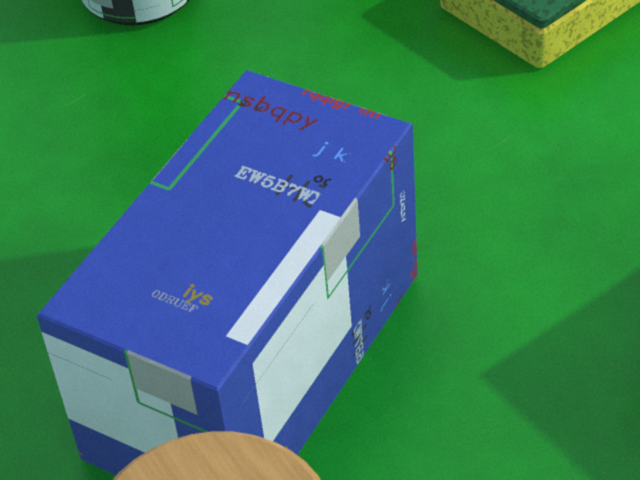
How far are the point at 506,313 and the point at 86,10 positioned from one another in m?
0.256

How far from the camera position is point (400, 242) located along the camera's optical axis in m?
0.557

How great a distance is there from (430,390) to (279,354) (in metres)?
0.080

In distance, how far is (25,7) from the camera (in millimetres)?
711

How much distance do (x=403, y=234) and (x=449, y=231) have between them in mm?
48

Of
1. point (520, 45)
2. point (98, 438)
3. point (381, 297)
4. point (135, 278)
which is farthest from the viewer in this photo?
point (520, 45)

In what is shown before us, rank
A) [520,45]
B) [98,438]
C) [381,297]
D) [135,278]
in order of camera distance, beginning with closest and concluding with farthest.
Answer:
[135,278]
[98,438]
[381,297]
[520,45]

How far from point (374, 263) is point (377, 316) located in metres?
0.028

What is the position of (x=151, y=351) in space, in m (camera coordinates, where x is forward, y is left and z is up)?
(0.469, 0.050, -0.033)

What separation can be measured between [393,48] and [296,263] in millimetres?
211

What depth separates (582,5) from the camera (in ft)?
2.144

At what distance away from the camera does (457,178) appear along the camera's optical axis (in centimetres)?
62.0

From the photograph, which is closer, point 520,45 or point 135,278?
point 135,278

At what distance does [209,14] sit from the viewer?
2.294 feet

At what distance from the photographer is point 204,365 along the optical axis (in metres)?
0.464

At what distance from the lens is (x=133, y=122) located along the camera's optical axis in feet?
2.147

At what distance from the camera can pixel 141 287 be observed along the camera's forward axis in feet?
1.595

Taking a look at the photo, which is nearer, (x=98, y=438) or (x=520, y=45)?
(x=98, y=438)

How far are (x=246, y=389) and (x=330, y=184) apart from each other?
0.077 metres

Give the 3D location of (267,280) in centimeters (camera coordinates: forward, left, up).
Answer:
(48.5, 1.6, -1.3)

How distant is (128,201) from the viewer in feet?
2.044

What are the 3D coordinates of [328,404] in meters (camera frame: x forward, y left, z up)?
(0.545, -0.003, -0.057)
